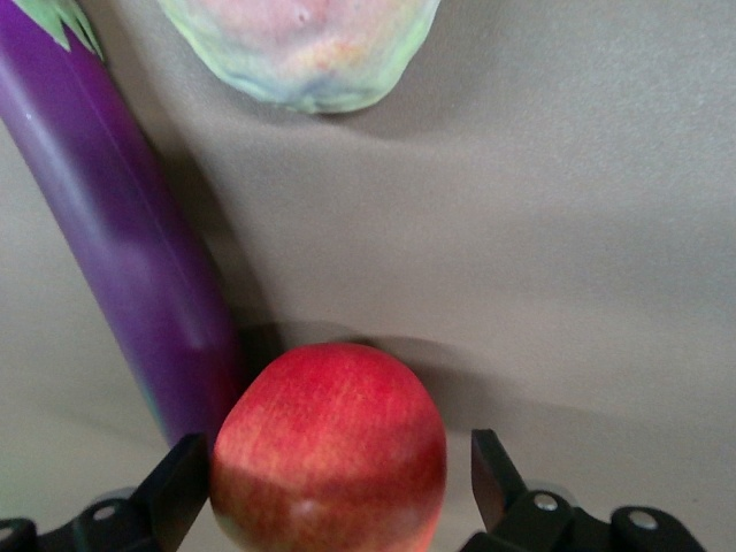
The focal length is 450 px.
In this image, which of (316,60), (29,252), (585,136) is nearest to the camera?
(316,60)

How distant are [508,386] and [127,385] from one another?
17.1 centimetres

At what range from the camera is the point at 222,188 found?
6.63 inches

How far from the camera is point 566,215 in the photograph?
0.490ft

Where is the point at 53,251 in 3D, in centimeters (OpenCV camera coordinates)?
(-13.8, -1.2, 19.1)

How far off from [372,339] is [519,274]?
61mm

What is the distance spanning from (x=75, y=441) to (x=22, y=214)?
0.116 meters

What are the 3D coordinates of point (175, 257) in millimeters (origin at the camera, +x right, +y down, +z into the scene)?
(-68, -7, 155)

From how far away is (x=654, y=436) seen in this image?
0.165 metres

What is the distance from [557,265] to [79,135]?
163mm

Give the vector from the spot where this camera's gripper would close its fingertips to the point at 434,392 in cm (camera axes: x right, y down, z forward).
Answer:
(3.6, -1.4, 1.3)

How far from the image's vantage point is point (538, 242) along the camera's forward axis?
15.4 centimetres

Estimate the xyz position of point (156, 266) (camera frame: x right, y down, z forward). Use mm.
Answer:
(-73, -4, 150)

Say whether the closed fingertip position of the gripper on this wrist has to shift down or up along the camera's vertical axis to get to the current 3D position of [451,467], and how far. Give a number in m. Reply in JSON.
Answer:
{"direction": "down", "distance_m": 0.020}

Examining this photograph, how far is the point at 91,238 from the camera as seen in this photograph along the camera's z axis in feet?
0.472

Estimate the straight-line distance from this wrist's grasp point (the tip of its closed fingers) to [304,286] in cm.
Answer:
5.9

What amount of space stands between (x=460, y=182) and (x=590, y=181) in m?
0.042

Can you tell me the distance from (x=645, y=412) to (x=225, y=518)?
5.87 inches

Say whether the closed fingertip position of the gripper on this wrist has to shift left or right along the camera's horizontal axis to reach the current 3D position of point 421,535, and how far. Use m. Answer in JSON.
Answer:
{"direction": "right", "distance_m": 0.025}

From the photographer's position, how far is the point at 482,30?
0.454 ft

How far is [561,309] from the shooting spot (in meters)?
0.159

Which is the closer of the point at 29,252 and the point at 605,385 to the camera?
the point at 605,385

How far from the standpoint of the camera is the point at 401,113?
15.0 cm

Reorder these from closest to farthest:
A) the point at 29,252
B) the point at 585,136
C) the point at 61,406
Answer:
the point at 585,136 < the point at 29,252 < the point at 61,406

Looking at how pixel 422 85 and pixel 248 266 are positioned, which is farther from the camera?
pixel 248 266

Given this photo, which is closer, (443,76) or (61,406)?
(443,76)

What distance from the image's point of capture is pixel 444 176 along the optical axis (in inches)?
6.02
